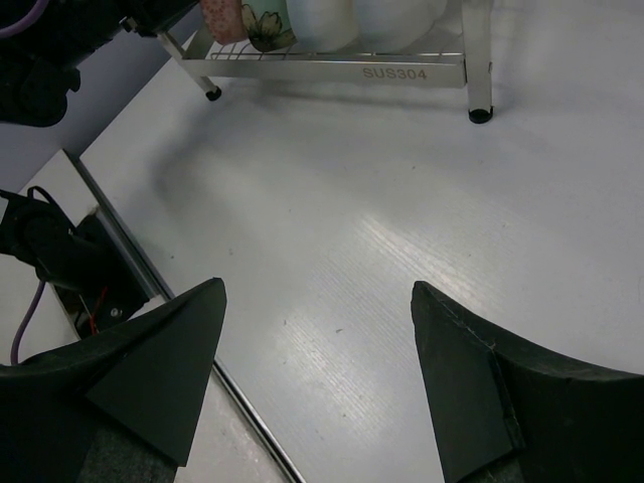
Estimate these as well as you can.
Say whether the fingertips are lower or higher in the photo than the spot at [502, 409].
In the photo, the fingertips appear higher than the spot at [502, 409].

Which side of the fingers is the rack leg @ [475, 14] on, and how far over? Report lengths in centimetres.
For the rack leg @ [475, 14]: 11.3 centimetres to the right.

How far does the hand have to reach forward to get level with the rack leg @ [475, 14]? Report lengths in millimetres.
Something like 241 millimetres.

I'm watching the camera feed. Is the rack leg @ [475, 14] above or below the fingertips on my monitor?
In the shot, the rack leg @ [475, 14] is above the fingertips.

